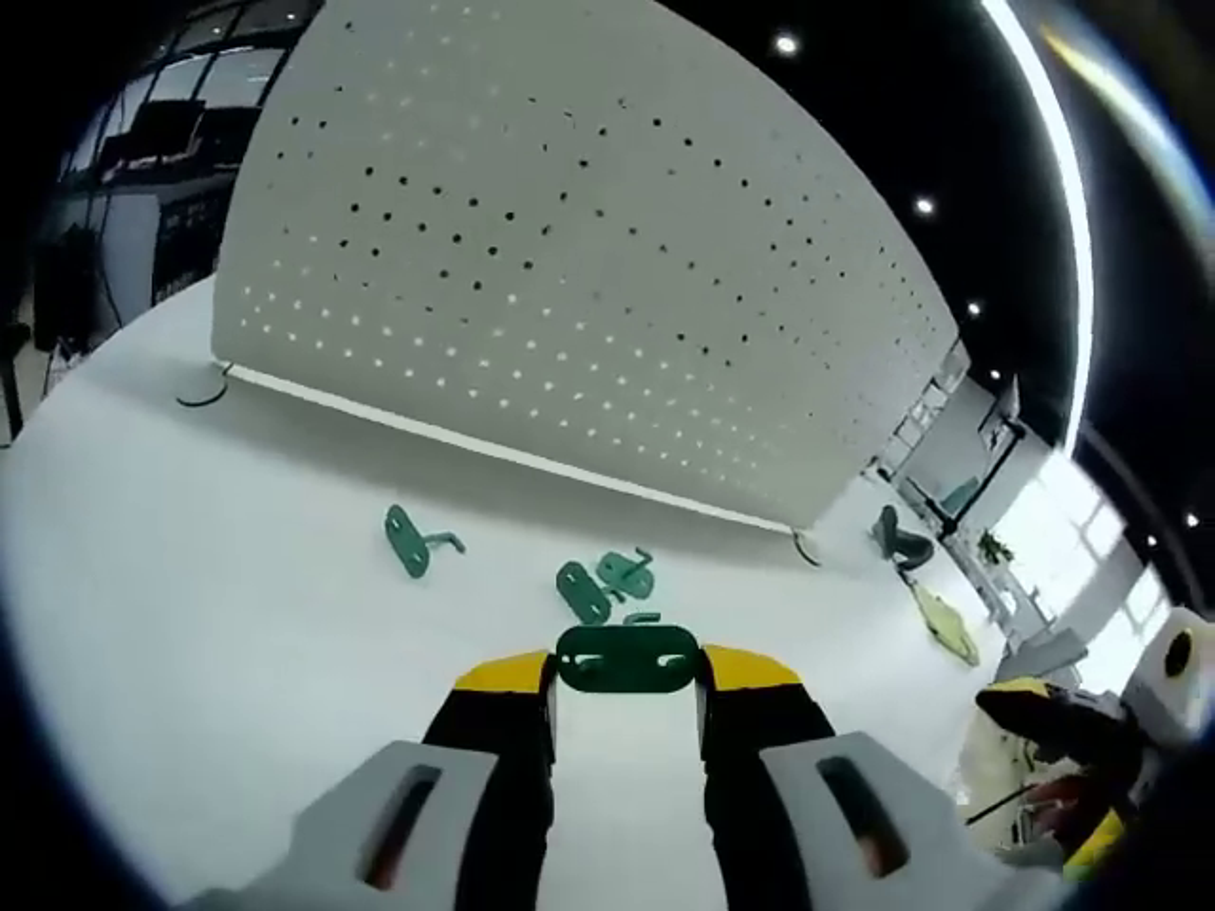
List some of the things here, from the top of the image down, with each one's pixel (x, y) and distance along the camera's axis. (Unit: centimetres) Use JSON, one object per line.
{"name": "white pegboard", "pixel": [585, 234], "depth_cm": 23.4}
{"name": "yellow-green object", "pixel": [411, 547], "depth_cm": 19.6}
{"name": "dark gray plastic object", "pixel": [908, 551], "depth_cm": 68.9}
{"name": "yellow-green object", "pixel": [617, 572], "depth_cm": 28.3}
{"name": "yellow-green object", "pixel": [581, 593], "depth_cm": 23.8}
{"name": "yellow-green object", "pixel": [598, 659], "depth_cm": 10.3}

